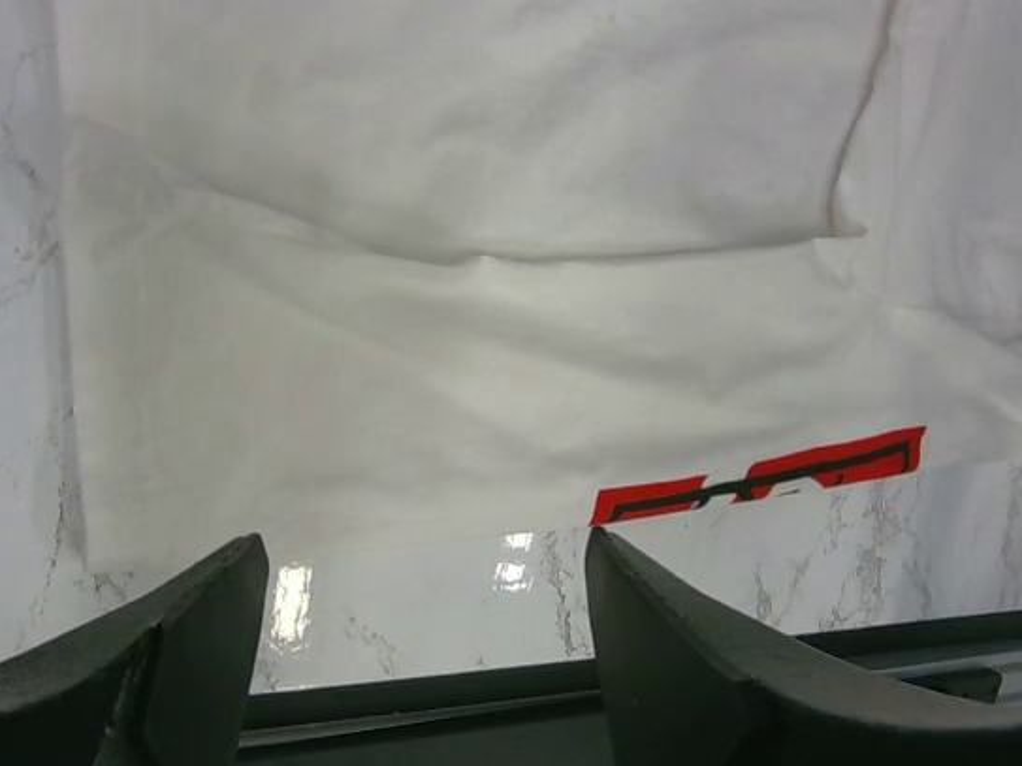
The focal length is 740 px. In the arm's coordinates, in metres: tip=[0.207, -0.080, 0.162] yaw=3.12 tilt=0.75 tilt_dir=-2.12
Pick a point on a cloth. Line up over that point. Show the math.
Cloth: pixel (426, 268)
Going straight down, the gripper lands at: (257, 416)
Error right in the image ≈ 0.071 m
Error up in the image ≈ 0.056 m
Image right, in the arm's axes = (cos(yaw), sin(yaw)) = (cos(3.12), sin(3.12)) = (-1.000, 0.022)
Image up, in the arm's axes = (-sin(yaw), cos(yaw)) = (-0.022, -1.000)
Move = error right · image right + error up · image up = 0.071 · (-1.000, 0.022) + 0.056 · (-0.022, -1.000) = (-0.072, -0.054) m
Goal = tip + move = (0.207, -0.080) + (-0.072, -0.054) = (0.135, -0.134) m
Length of the move = √((-0.072)² + (-0.054)²) = 0.090 m
Lined up to begin with (within 0.02 m)? 0.090 ≥ 0.02, so no
